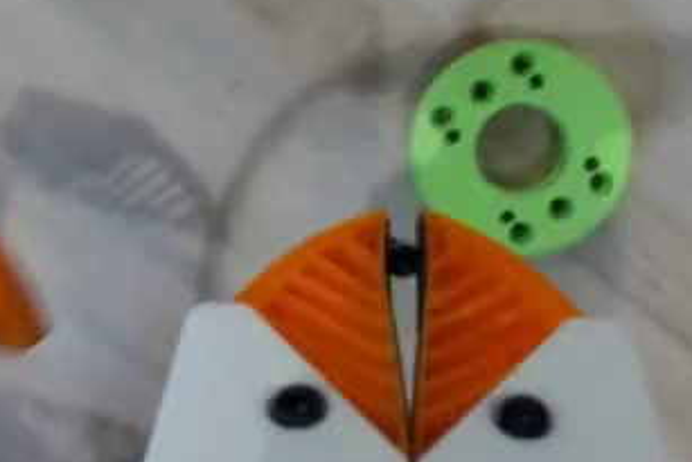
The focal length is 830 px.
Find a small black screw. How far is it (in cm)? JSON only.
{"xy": [296, 404], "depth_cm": 14.5}
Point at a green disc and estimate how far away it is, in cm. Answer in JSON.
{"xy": [517, 82], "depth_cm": 32.5}
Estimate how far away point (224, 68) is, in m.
0.347
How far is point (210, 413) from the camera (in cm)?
14.1
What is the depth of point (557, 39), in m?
0.342
